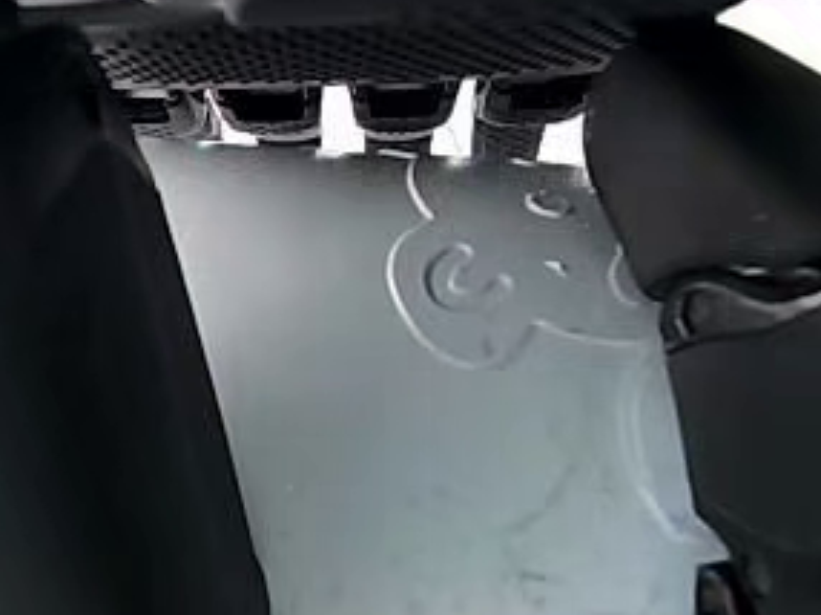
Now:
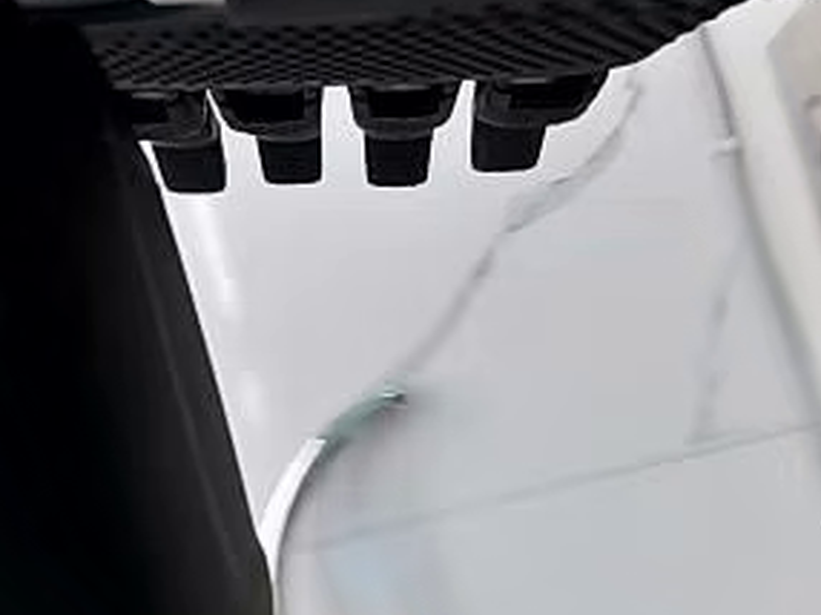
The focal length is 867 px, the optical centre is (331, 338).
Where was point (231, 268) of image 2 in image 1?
out of view
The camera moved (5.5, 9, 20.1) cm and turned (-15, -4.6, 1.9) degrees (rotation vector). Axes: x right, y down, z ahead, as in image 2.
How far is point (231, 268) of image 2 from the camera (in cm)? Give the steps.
Match in image 1: out of view, so can't triangulate
Depth by eye ≈ 55.3 cm
